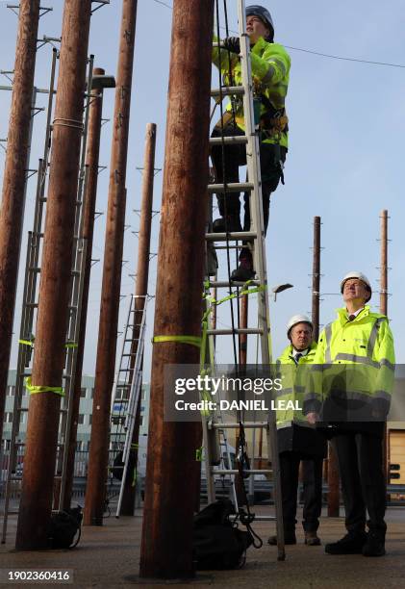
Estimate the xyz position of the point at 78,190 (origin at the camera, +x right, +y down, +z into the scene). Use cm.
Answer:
(-132, -111, 1002)

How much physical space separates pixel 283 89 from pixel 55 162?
2.65 m

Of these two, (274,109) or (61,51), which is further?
(61,51)

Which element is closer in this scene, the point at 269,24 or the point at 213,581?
the point at 213,581

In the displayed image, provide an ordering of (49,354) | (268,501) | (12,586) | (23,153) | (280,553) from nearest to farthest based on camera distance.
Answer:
(12,586) → (280,553) → (49,354) → (23,153) → (268,501)

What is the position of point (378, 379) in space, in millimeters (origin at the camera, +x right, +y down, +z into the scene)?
(1300, 629, 6957)

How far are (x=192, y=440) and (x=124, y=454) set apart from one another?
465 inches

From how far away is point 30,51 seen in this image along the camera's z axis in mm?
14703

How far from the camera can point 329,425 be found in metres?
7.20

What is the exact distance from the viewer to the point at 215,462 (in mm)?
6996

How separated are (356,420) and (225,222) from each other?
1.76m

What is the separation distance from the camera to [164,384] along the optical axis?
5.72m

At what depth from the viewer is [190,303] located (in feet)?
19.1

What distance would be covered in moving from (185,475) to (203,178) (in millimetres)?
1858

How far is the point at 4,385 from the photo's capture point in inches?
543

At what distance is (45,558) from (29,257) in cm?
368

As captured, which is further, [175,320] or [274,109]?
[274,109]

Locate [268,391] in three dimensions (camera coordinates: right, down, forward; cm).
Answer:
(47, 68, 664)

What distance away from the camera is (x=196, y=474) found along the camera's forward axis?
5.81 meters

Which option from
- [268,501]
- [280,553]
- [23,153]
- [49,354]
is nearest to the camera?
[280,553]

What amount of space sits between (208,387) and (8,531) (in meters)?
6.21

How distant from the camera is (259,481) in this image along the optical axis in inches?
1139

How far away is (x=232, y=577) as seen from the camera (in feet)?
18.5
